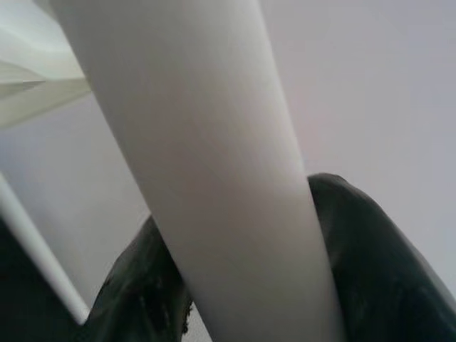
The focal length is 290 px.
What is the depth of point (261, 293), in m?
0.061
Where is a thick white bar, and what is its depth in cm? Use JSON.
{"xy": [212, 60], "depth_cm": 5.6}
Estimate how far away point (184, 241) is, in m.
0.061
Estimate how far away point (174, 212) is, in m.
0.060
